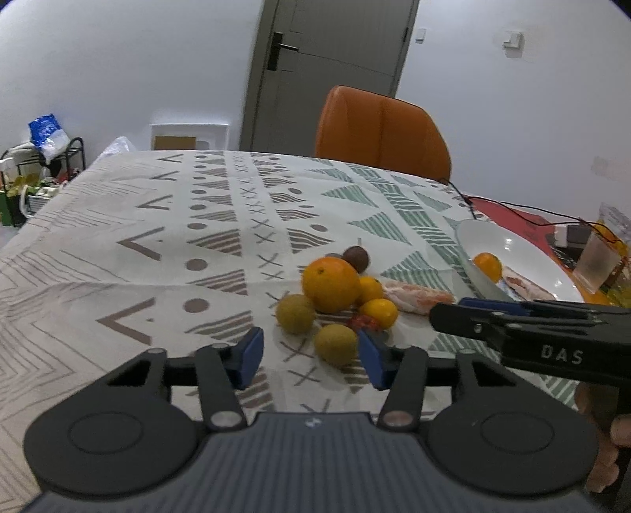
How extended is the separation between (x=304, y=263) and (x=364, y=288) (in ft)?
0.214

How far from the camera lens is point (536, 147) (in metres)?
0.746

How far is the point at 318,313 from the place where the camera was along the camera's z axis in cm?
21.7

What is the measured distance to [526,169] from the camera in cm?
80.7

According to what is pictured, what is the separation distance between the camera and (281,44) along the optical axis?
49.57 inches

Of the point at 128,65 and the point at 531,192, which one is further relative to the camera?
the point at 128,65

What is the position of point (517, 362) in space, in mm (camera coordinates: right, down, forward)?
(95, 46, 106)

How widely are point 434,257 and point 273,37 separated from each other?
1.548 meters

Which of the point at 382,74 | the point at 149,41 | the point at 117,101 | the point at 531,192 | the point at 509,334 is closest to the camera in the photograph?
the point at 509,334

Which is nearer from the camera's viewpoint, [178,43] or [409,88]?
[178,43]

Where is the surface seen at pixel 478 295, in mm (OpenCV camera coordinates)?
(175, 34, 274)

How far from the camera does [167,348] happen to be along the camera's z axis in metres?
0.161

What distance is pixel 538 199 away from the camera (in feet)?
2.534

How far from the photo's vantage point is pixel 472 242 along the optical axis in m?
0.326

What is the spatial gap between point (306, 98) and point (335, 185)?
1.354 metres

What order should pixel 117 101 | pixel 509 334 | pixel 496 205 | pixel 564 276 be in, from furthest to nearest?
pixel 117 101 → pixel 496 205 → pixel 564 276 → pixel 509 334

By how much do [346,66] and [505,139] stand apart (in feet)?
3.310

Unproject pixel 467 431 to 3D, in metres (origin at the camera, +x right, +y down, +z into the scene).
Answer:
(0.034, 0.037, 0.050)

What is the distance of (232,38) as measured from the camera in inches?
46.42

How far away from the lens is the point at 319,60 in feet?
4.464

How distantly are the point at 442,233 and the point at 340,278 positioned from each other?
0.792ft

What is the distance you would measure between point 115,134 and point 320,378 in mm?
1805

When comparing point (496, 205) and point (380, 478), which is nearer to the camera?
point (380, 478)
